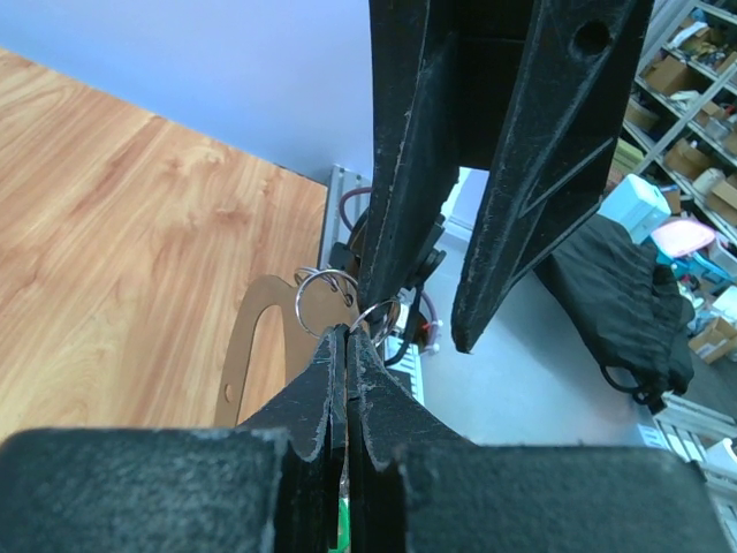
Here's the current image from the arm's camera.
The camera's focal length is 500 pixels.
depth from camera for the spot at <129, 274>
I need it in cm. The camera is 46.0 centimetres from the spot at <129, 274>.
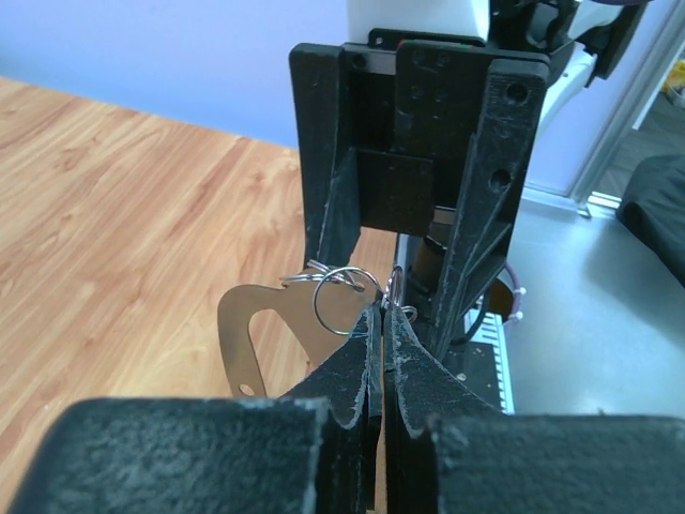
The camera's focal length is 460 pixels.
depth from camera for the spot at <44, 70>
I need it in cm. The camera is 79.7 centimetres from the spot at <44, 70>.
